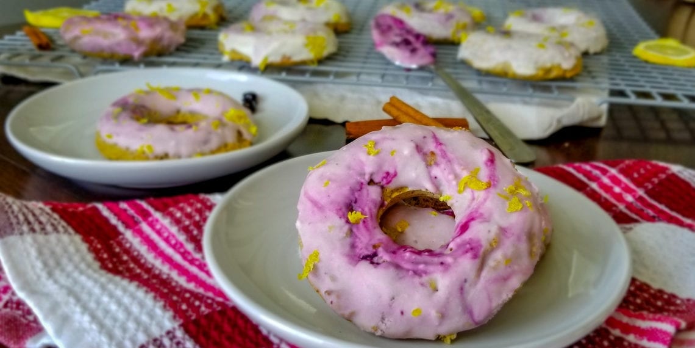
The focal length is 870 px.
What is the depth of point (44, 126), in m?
0.503
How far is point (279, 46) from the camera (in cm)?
60.1
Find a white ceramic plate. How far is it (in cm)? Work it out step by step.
Location: (88, 97)
Edge pixels: (7, 133), (307, 118)
Span in pixels = sqrt((307 - 7)**2 + (133 - 118)**2) = 300 px
True span ~ 17.2 cm
Distance from the camera = focal length * true span / span in pixels = 870 * 17.2 / 300 = 49.9 cm
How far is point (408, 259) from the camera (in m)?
0.322
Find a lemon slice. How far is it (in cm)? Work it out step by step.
Location: (55, 16)
Edge pixels: (24, 18), (98, 11)
Span in pixels = sqrt((98 - 24)**2 + (18 - 11)**2) = 74 px
True span ~ 6.0 cm
Distance from the camera = focal length * true span / span in pixels = 870 * 6.0 / 74 = 70.5 cm
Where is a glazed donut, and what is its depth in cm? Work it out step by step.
Location: (406, 269)
Edge pixels: (300, 232), (550, 232)
Span in pixels = 550 - 300 = 250 px
True span ~ 9.4 cm
Distance from the camera = focal length * true span / span in pixels = 870 * 9.4 / 250 = 32.7 cm
